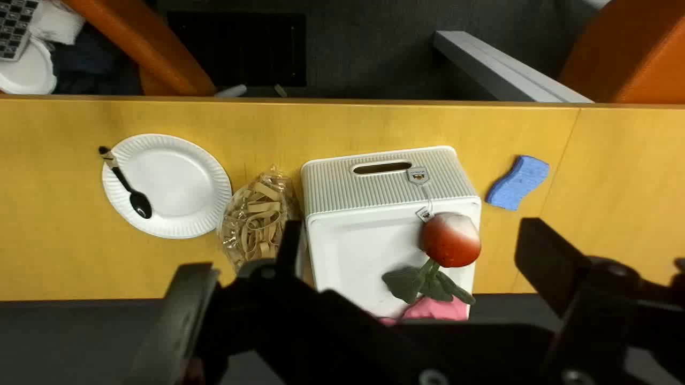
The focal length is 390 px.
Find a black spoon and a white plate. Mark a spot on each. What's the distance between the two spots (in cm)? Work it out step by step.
Black spoon: pixel (139, 199), depth ≈ 72.1 cm
White plate: pixel (172, 170), depth ≈ 70.0 cm
Offset in the image plane ≈ 8.8 cm
Depth offset = 72.1 − 70.0 = 2.1 cm
Total distance = √(offset in the image plane² + depth offset²) = √(8.8² + 2.1²) = 9.0 cm
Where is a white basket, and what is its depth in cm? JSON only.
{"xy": [365, 223], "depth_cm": 60.0}
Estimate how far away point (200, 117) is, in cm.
65.1
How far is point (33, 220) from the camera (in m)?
0.741
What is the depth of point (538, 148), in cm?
72.1
